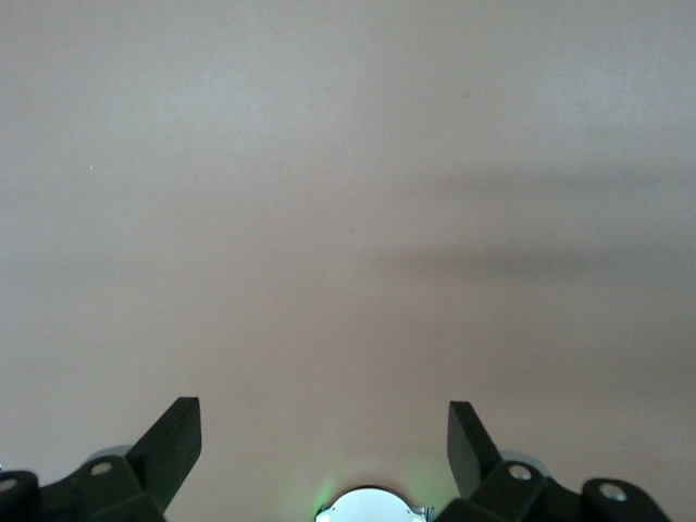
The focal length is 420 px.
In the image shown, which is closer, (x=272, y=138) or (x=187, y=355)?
(x=272, y=138)

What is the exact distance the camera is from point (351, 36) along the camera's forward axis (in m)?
0.505

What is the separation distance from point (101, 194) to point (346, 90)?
14.30 inches

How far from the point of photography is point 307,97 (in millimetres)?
528

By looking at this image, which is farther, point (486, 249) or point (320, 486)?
point (320, 486)

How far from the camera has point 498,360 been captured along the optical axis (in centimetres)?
62.6

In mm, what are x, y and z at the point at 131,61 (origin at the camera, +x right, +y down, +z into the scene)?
(-277, -257, 525)

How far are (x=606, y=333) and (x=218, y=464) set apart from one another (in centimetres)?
65.0

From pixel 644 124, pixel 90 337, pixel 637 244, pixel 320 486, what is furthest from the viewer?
pixel 320 486

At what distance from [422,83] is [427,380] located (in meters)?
0.419

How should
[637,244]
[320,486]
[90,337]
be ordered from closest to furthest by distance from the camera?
[637,244] → [90,337] → [320,486]

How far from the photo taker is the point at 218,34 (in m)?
0.511

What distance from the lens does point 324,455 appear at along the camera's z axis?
0.693 m

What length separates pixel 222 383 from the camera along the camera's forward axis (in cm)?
66.0

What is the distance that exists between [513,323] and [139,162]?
22.28 inches

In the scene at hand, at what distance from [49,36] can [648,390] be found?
957 millimetres

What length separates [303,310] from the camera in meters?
0.616

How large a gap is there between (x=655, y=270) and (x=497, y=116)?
1.009 ft

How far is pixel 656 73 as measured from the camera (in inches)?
19.75

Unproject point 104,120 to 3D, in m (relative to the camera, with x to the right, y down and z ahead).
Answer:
(-0.323, -0.191, 0.548)

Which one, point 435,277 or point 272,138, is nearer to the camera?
point 272,138

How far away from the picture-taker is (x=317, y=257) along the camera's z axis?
591 mm

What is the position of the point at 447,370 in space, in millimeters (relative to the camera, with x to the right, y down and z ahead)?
(145, 158, 634)
